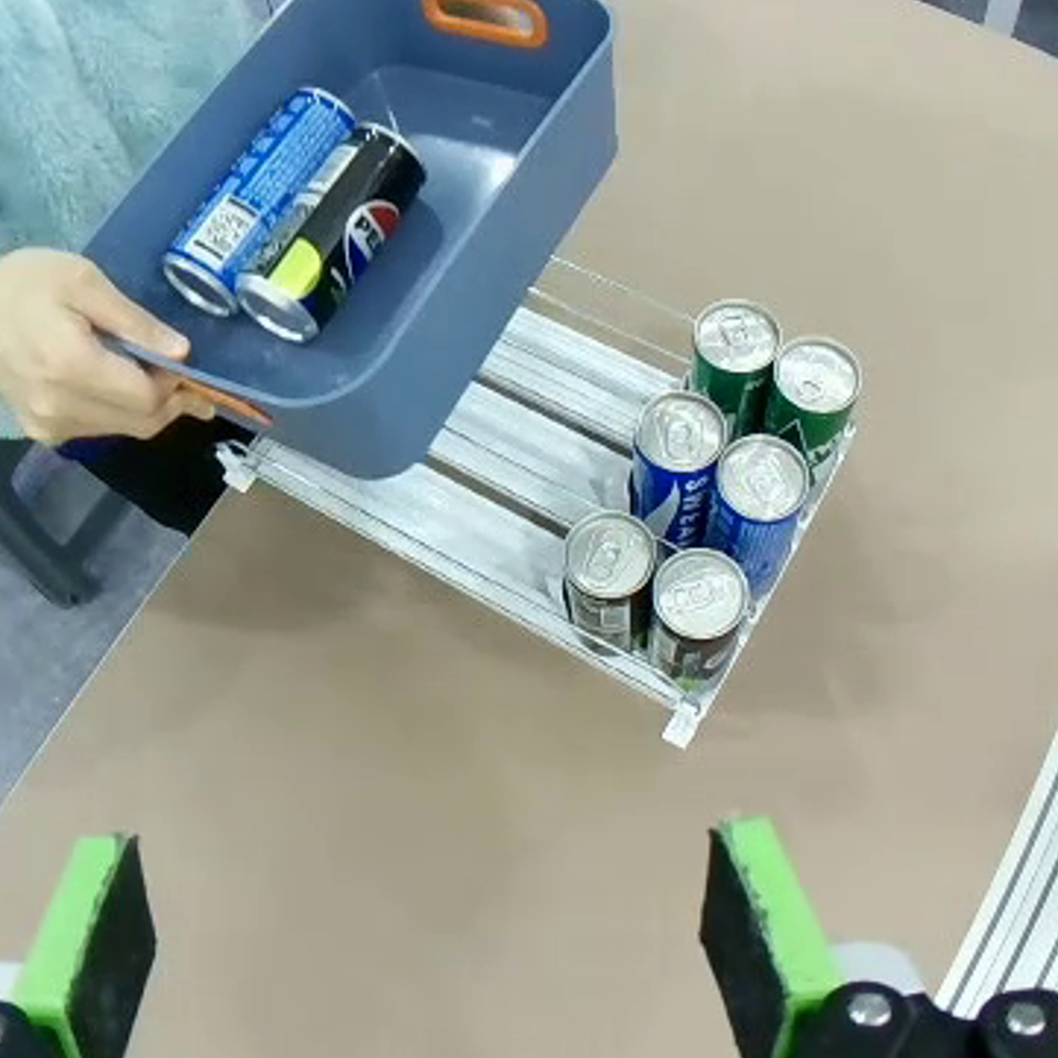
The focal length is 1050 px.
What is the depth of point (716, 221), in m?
0.798
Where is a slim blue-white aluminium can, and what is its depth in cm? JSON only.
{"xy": [221, 244], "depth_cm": 54.9}
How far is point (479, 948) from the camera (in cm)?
61.1
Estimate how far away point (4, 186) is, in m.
0.615
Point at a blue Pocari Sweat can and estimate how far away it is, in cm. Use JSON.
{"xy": [681, 423], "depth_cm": 57.6}
